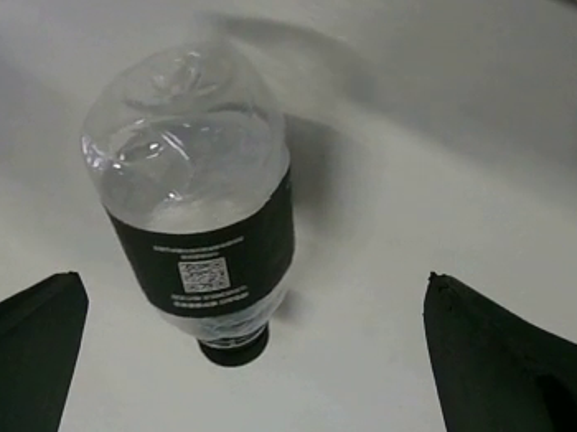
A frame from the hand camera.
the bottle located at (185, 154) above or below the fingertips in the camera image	above
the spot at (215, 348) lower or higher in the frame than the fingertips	lower
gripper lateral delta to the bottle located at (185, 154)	left: 1.9 cm
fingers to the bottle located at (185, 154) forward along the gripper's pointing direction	4.9 cm
